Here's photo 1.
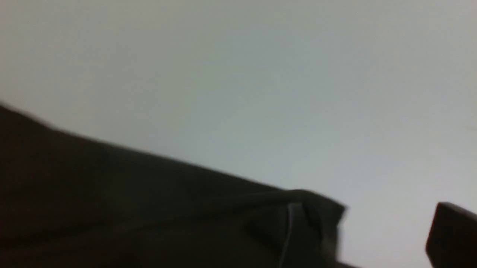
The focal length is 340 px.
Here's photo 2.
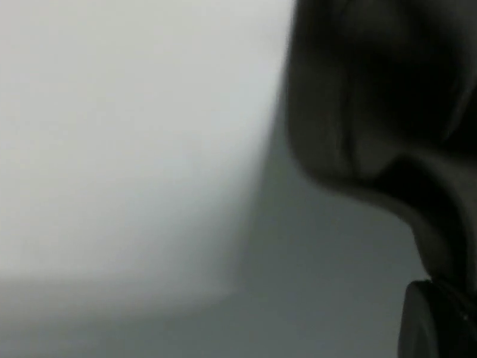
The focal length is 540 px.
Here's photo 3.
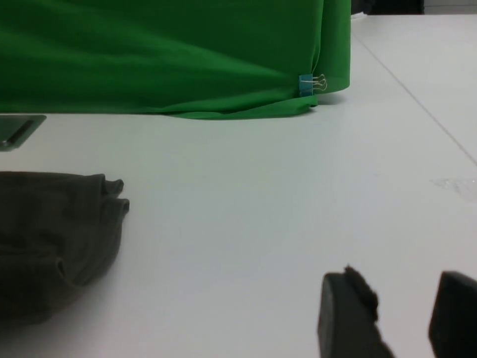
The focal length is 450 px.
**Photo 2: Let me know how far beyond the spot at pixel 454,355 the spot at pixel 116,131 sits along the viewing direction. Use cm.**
12.1 cm.

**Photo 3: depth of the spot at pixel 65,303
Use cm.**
30.5 cm.

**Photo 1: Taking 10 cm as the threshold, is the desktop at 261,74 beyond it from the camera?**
Yep.

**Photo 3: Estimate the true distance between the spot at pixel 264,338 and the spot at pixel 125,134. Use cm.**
38.1 cm.

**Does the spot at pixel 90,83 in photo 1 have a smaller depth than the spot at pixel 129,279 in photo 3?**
Yep.

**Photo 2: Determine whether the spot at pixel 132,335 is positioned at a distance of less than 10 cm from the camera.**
Nope.

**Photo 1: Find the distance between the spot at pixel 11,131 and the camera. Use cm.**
27.2 cm.

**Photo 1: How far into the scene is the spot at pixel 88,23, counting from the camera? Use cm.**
29.4 cm.

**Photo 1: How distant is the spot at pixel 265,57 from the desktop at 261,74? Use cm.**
1.6 cm.

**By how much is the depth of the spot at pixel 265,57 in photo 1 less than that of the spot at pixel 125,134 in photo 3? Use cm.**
32.3 cm.

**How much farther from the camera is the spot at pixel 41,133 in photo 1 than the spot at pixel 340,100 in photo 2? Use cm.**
5.1 cm.

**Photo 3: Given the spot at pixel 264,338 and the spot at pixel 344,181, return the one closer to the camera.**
The spot at pixel 264,338.

